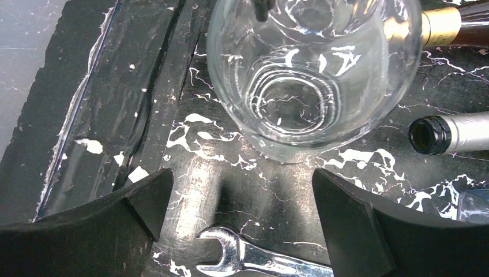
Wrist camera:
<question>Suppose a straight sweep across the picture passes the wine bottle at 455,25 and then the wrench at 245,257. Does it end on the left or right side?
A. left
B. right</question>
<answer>A</answer>
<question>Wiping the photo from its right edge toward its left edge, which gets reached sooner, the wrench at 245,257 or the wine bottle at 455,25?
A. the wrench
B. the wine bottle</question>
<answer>B</answer>
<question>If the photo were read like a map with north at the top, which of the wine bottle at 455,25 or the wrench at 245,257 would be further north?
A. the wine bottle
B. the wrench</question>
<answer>A</answer>
